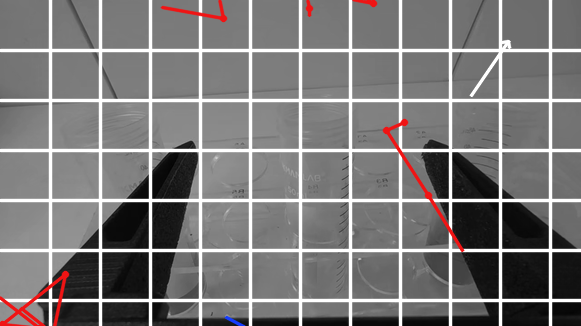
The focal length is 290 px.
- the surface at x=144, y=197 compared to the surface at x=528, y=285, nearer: The surface at x=528, y=285.
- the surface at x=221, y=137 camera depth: 11 inches.
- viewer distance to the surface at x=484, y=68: 14 inches.
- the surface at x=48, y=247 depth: 8 inches.
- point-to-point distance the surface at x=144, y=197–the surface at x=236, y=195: 6 inches.
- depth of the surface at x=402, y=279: 7 inches.
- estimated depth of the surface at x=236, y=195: 9 inches.
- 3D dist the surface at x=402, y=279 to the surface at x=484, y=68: 11 inches.
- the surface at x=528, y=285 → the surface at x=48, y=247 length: 11 inches.
